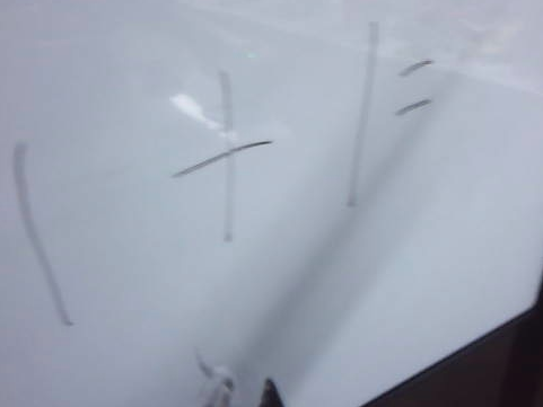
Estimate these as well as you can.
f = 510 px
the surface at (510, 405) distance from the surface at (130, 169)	665 mm
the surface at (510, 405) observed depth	704 mm
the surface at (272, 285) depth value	357 mm
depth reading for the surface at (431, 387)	1298 mm
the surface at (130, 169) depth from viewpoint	269 mm
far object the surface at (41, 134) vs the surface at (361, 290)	The surface at (361, 290)
